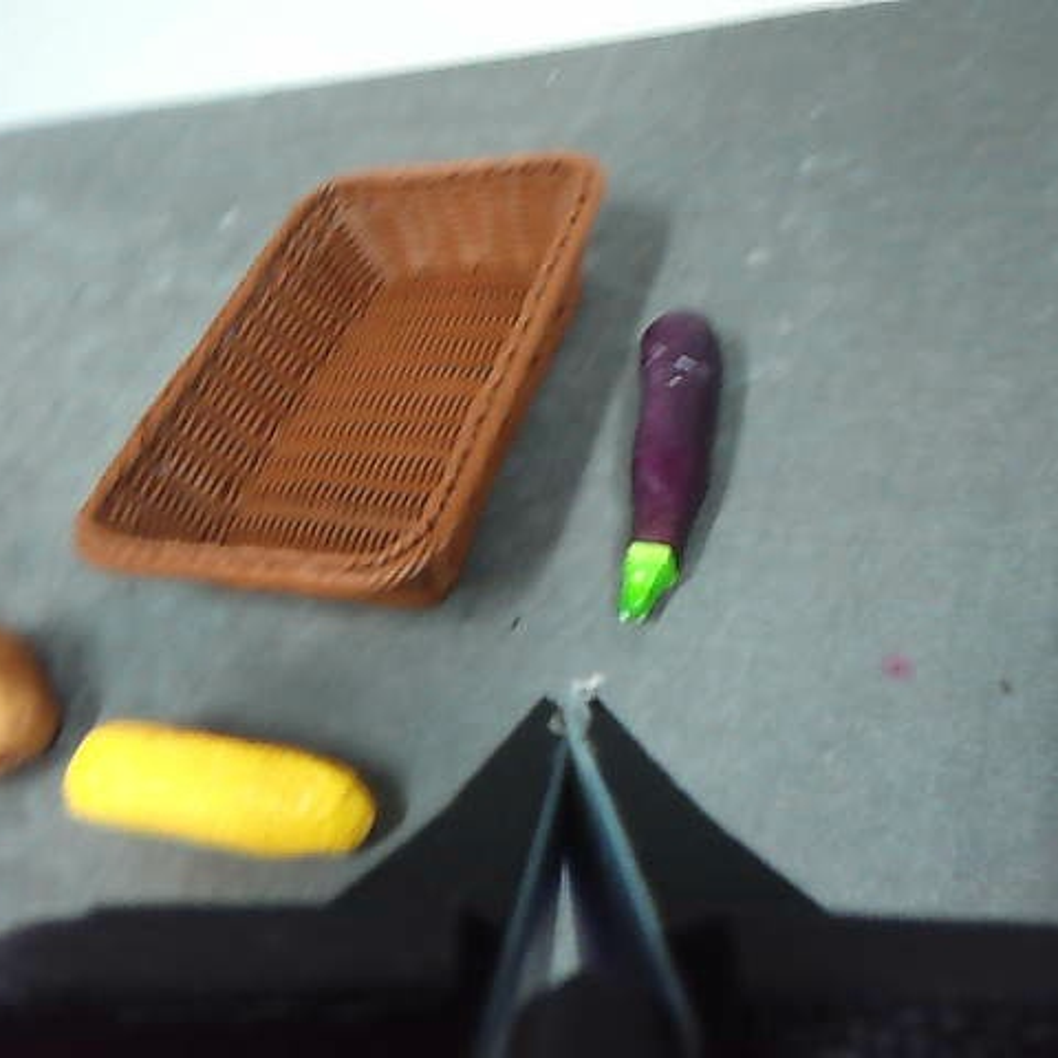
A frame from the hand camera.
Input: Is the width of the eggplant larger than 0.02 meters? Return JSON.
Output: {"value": true}
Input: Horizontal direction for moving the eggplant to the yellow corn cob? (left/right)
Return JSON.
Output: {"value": "left"}
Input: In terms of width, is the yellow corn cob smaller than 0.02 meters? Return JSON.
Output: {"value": false}
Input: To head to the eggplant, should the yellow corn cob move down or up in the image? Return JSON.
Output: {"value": "up"}
